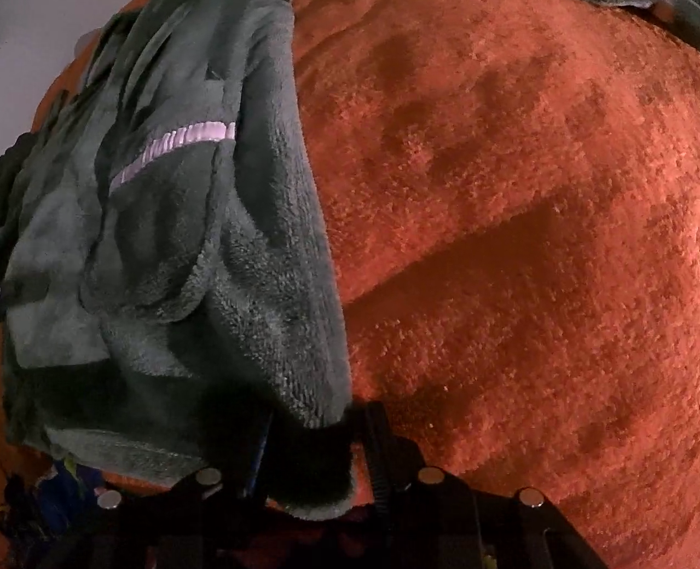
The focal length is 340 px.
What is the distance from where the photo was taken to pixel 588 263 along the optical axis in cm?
12.3

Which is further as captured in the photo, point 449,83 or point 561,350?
point 449,83

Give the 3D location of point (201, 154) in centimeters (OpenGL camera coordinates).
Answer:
(-7.3, 6.8, -14.9)

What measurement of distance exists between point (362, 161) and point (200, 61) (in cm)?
15.0

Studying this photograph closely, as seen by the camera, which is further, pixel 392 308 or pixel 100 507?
pixel 392 308

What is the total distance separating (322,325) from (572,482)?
129 millimetres

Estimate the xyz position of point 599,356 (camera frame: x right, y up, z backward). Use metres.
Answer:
(0.107, -0.026, -0.112)

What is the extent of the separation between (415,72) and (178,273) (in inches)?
7.31

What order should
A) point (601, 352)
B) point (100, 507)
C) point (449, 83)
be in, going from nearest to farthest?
point (100, 507)
point (601, 352)
point (449, 83)

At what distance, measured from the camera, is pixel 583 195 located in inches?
5.14

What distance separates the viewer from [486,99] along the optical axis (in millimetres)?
162

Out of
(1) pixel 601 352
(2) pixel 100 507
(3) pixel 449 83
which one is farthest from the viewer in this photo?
(3) pixel 449 83

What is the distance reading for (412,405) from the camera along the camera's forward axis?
0.458ft

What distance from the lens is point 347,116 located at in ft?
0.643

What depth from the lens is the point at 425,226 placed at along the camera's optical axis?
16.0cm

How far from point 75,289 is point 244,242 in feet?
0.443

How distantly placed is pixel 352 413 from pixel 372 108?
0.571 feet

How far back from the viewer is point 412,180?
0.549 feet

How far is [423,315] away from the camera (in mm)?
149

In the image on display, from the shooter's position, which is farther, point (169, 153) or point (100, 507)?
point (169, 153)

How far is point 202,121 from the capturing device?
0.157m

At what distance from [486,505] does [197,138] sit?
0.198 metres

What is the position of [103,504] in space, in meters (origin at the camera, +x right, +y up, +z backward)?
(-0.062, -0.054, -0.054)
